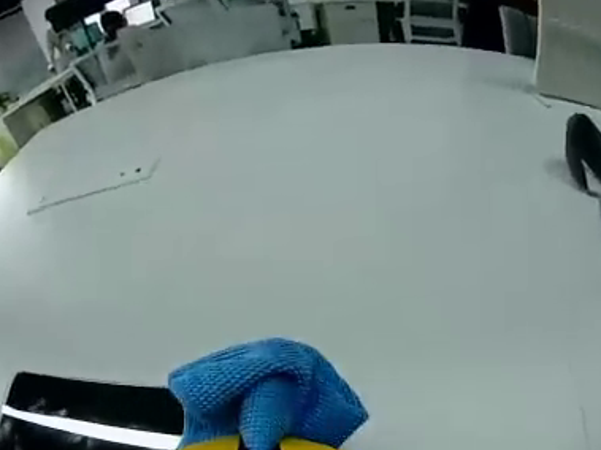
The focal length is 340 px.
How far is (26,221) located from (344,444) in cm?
61.3

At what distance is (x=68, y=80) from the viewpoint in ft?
9.896

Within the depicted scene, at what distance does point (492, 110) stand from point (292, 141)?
395mm

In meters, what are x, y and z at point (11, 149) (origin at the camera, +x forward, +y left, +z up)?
(2.694, 3.170, 1.076)

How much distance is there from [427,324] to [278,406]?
18.7cm

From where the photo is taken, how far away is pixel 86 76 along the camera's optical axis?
5.973 feet

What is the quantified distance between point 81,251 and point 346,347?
0.343 meters

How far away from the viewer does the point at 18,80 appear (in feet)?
10.331

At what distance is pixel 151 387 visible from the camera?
21.7cm

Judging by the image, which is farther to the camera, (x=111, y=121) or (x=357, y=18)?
(x=357, y=18)

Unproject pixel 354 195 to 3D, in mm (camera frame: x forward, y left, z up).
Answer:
(366, -60, 33)

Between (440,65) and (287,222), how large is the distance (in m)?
0.668

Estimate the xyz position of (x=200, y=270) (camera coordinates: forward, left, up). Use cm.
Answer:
(30.8, 9.6, -4.3)

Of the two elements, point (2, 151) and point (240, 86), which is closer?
point (240, 86)

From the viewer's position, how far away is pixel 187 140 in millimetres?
528

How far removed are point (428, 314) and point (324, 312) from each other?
0.286 feet

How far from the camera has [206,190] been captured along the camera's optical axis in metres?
0.406

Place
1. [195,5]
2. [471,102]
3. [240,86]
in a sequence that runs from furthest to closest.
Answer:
[195,5] → [240,86] → [471,102]

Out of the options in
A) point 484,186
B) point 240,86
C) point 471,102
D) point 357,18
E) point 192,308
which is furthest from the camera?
point 357,18

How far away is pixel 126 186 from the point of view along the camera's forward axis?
0.454 meters

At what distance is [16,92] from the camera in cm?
318.8

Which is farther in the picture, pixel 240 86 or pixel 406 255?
pixel 240 86

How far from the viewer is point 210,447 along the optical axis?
0.080m
